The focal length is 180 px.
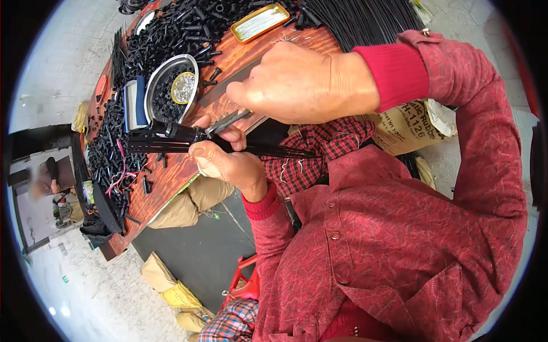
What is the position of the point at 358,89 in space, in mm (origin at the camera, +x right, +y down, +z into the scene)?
(64, -60, 116)

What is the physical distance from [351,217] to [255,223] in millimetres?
168

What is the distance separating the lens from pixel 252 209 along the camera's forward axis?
278mm

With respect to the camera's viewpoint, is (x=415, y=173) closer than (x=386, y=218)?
No

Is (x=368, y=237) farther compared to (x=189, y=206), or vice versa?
(x=189, y=206)

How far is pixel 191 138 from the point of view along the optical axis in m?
0.182

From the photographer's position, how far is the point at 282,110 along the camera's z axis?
14.6 centimetres

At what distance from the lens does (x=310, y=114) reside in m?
0.142

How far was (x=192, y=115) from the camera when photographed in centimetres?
41.4

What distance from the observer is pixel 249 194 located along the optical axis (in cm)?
25.8

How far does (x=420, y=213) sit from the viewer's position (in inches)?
5.26

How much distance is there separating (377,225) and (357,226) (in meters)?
0.035

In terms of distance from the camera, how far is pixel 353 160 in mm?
434

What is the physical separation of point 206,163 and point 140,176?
50.8 cm

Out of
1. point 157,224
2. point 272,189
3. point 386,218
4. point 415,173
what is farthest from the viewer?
point 415,173

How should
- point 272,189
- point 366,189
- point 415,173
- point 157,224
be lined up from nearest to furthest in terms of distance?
point 366,189 → point 272,189 → point 157,224 → point 415,173

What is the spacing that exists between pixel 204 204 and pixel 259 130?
727mm

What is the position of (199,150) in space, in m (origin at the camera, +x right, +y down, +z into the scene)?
(-0.089, -0.018, 0.188)

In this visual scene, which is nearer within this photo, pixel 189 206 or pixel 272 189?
pixel 272 189

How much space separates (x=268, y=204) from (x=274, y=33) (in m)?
0.396

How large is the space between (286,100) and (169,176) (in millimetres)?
483

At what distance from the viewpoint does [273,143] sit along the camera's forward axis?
67.9cm

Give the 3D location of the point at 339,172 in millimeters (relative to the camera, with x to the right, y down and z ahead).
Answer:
(155, 14, 414)
